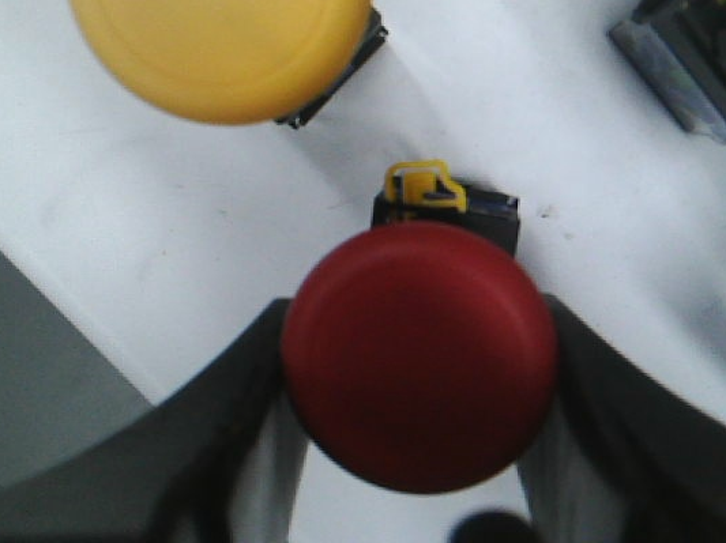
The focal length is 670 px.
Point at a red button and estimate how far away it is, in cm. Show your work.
Position in the image: (421, 349)
Edge pixels: (323, 260), (518, 454)
Size in pixels = √((518 - 323)² + (454 - 260)²) = 275 px
Physical size ≈ 3.9 cm
Depth = focal length × physical size / size in pixels = 670 × 3.9 / 275 = 9.5 cm
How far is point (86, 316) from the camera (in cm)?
16.5
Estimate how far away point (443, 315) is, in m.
0.094
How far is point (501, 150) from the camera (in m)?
0.164
